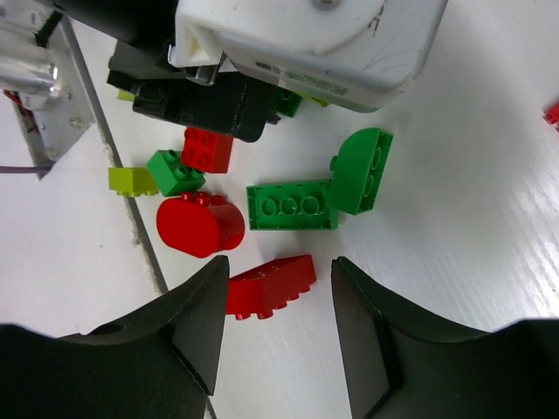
[INFO] camera-to-pixel x=65, y=311 distance (cm): 39.4
[INFO] camera depth of pixel x=193, y=168 (cm): 26.4
[INFO] range to pixel x=523, y=134 (cm): 17.1
